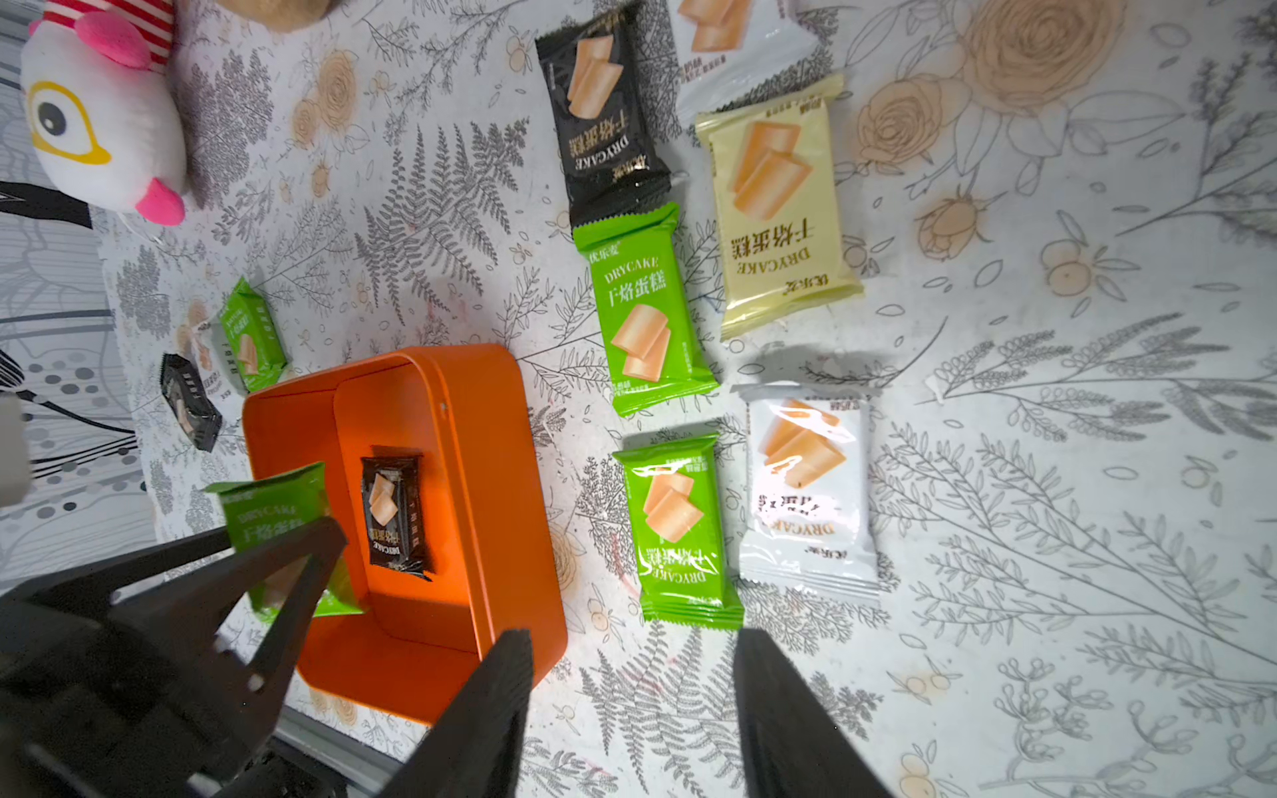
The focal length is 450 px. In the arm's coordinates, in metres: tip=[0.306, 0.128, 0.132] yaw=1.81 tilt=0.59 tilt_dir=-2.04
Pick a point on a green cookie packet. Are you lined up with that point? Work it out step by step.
Green cookie packet: at (268, 505)
Spot straight below the gripper: (746, 507)
Offset right in the picture ≈ -0.206 m
Offset up in the picture ≈ -0.007 m
Picture right, in the arm's axes = (cos(yaw), sin(yaw)) = (cos(1.81), sin(1.81)) = (-0.237, 0.972)
Picture up, in the arm's axes = (-sin(yaw), cos(yaw)) = (-0.972, -0.237)
Move = offset right · picture right + offset up · picture up = -0.206 · (-0.237, 0.972) + (-0.007) · (-0.972, -0.237) = (0.056, -0.199) m
New position = tip + move = (0.306, 0.128) + (0.056, -0.199) = (0.362, -0.071) m
Distance to move = √(0.056² + (-0.199)²) = 0.207 m
Lined up (within 0.02 m)? 0.207 ≥ 0.02, so no
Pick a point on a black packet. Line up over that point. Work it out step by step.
Black packet: at (614, 170)
Spot straight below the gripper: (746, 507)
Offset right in the picture ≈ -0.059 m
Offset up in the picture ≈ 0.133 m
Picture right, in the arm's axes = (cos(yaw), sin(yaw)) = (cos(1.81), sin(1.81)) = (-0.237, 0.972)
Picture up, in the arm's axes = (-sin(yaw), cos(yaw)) = (-0.972, -0.237)
Move = offset right · picture right + offset up · picture up = -0.059 · (-0.237, 0.972) + 0.133 · (-0.972, -0.237) = (-0.115, -0.089) m
New position = tip + move = (0.306, 0.128) + (-0.115, -0.089) = (0.191, 0.039) m
Distance to move = √((-0.115)² + (-0.089)²) = 0.145 m
Lined up before the move (within 0.02 m)? 0.145 ≥ 0.02, so no
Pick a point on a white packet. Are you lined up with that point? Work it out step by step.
White packet: at (733, 51)
Spot straight below the gripper: (746, 507)
Offset right in the picture ≈ -0.007 m
Offset up in the picture ≈ 0.163 m
Picture right, in the arm's axes = (cos(yaw), sin(yaw)) = (cos(1.81), sin(1.81)) = (-0.237, 0.972)
Picture up, in the arm's axes = (-sin(yaw), cos(yaw)) = (-0.972, -0.237)
Move = offset right · picture right + offset up · picture up = -0.007 · (-0.237, 0.972) + 0.163 · (-0.972, -0.237) = (-0.157, -0.045) m
New position = tip + move = (0.306, 0.128) + (-0.157, -0.045) = (0.149, 0.083) m
Distance to move = √((-0.157)² + (-0.045)²) = 0.163 m
Lined up (within 0.02 m)? 0.163 ≥ 0.02, so no
